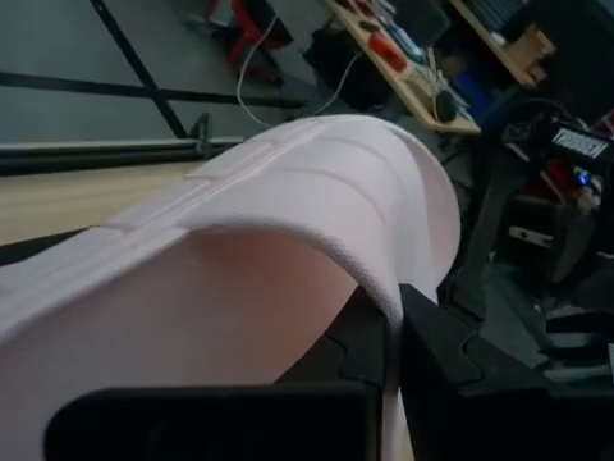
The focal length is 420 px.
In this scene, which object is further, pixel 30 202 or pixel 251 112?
pixel 251 112

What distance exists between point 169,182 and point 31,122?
4.577 ft

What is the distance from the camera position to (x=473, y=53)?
415.5cm

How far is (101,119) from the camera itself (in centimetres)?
183.6

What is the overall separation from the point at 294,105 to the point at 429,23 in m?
1.030

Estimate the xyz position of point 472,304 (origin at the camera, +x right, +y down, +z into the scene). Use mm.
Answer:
(210, 93, 506)

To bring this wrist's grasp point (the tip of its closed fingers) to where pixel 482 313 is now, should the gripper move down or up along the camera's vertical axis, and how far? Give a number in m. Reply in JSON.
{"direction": "down", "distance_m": 0.086}

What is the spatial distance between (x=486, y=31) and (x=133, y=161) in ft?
14.802

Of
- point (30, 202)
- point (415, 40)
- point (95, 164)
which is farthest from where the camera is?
point (415, 40)

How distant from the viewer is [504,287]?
2563 mm

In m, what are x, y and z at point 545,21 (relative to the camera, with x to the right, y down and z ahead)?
(2.286, -2.010, 3.749)

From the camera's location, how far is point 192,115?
2.218 meters

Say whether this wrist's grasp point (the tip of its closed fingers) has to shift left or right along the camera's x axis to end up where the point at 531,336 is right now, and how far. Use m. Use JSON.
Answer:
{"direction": "right", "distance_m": 1.382}

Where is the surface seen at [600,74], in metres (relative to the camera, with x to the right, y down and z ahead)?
(2.647, -1.407, 3.473)

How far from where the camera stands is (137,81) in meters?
2.124

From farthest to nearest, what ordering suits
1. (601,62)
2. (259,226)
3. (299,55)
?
(601,62), (299,55), (259,226)

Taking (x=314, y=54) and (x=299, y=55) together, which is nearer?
(x=314, y=54)

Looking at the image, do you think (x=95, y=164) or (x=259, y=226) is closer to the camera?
(x=259, y=226)

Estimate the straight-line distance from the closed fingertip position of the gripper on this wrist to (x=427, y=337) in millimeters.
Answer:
36

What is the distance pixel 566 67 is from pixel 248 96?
119.46 inches

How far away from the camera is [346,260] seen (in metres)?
0.086

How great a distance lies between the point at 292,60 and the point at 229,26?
516 millimetres

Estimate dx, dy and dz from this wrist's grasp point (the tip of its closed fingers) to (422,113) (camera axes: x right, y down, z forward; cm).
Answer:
(49.3, -53.8, 168.7)

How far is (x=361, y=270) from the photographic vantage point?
8.5cm

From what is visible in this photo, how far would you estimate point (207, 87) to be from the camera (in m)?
2.462

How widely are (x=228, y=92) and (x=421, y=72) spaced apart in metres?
1.159

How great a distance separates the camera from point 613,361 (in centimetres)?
153.2
